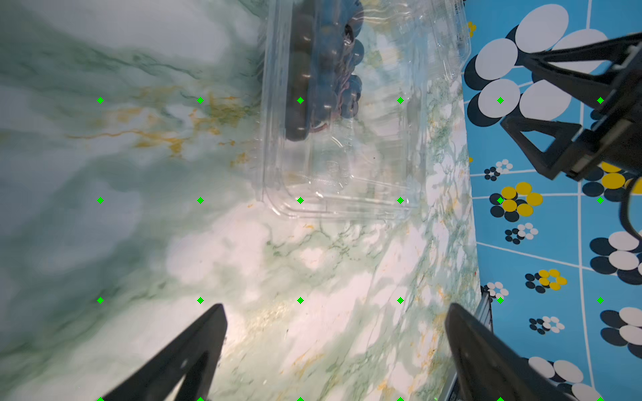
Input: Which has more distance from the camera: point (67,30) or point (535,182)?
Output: point (535,182)
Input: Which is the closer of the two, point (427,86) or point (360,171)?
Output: point (360,171)
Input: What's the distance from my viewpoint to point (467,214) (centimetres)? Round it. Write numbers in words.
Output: fifty centimetres
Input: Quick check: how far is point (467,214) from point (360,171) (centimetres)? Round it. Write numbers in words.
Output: thirty-nine centimetres
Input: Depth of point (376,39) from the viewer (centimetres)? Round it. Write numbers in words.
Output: twenty-six centimetres
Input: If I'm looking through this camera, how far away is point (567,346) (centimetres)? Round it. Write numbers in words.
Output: fifty-one centimetres
